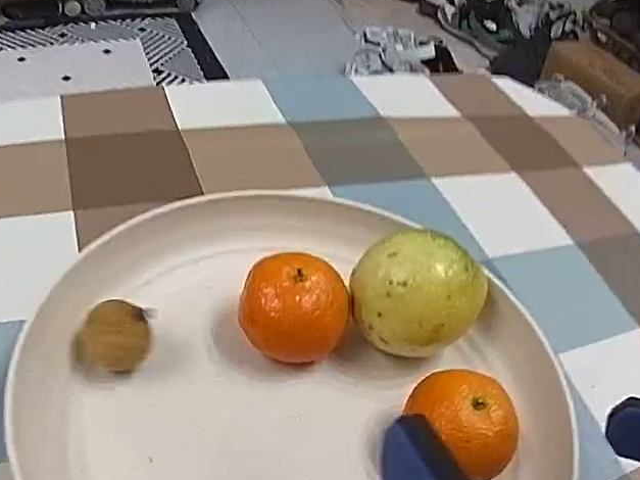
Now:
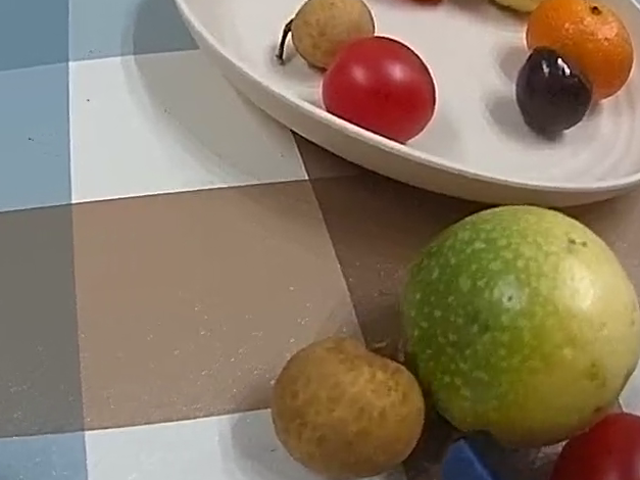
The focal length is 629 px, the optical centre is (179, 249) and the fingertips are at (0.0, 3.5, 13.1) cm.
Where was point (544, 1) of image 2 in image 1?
[426, 380]
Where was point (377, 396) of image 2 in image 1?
out of view
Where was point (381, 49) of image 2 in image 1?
out of view
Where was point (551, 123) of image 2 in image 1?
out of view
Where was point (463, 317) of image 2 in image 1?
out of view
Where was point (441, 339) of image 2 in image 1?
out of view
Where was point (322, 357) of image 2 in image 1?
out of view
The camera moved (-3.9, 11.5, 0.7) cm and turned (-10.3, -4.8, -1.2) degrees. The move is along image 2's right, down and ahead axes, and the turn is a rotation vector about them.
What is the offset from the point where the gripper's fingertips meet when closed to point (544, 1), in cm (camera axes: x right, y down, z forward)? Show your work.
Match in image 1: (426, 380)
Lens distortion: too large to triangulate
Depth ≈ 20.8 cm
Right of the camera ≈ 14.7 cm
Down from the camera ≈ -10.0 cm
Offset = (right, down, depth) − fingertips = (14.7, -10.0, 20.8) − (0.0, 3.5, 13.1) = (14.7, -13.5, 7.7) cm
Is that point where the fingertips would close? no
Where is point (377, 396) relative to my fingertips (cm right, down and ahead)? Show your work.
Match in image 1: out of view, so can't triangulate
Depth ≈ 12.1 cm
Right of the camera ≈ 4.0 cm
Down from the camera ≈ 3.0 cm
Offset = (right, down, depth) − fingertips = (4.0, 3.0, 12.1) − (0.0, 3.5, 13.1) = (4.0, -0.5, -1.0) cm
Is that point where the fingertips would close? maybe
